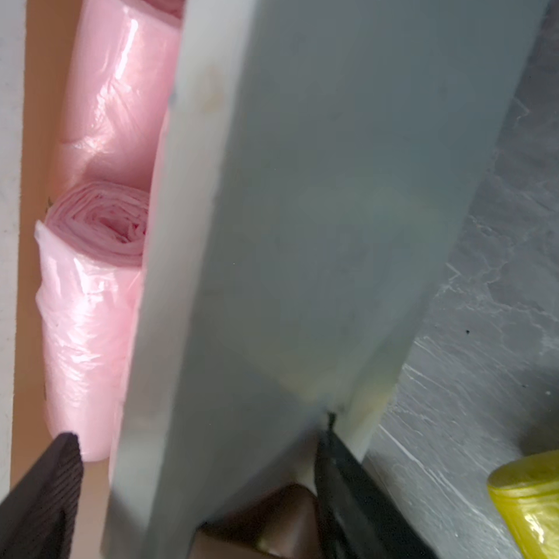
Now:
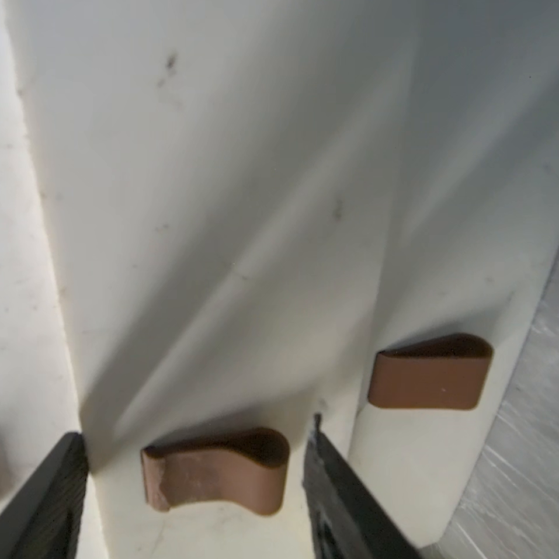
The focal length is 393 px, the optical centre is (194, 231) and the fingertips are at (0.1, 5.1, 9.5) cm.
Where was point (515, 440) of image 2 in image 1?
[429, 359]
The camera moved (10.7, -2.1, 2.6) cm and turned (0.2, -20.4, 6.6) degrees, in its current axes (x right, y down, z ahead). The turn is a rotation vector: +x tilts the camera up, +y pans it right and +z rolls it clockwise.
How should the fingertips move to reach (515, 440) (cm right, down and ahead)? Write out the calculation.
Same point in image 1: (429, 359)
Lens distortion: small
Corrected for the turn = (429, 359) rotated by (-0.2, 20.4, -6.6) degrees = (706, 361)
Parallax in x = 706 - 515 = 191 px
Pixels from centre = 706 - 194 = 512 px
Depth = (focal length * move right - pixels from centre * move ahead) / parallax = (393 * 10.7 - 512 * 2.6) / 191 = (4205.1 - 1331.2) / 191 = 2873.9 / 191 = 15.0 cm
Right of the camera: about 12.3 cm
Down from the camera: about 7.5 cm
From the fingertips = (right, down, depth) - fingertips = (12.3, 7.5, 15.0) - (0.1, 5.1, 9.5) = (12.2, 2.4, 5.5) cm
Between the fingers? no
